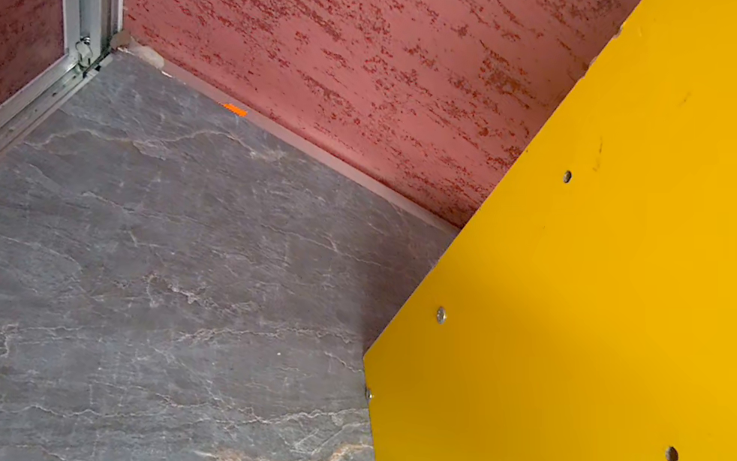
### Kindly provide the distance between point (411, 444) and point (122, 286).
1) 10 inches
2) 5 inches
1

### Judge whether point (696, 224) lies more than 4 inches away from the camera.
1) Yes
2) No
1

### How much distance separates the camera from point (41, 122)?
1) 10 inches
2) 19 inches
2

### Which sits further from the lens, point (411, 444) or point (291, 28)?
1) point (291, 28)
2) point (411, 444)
1

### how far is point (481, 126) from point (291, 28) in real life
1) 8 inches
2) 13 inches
1

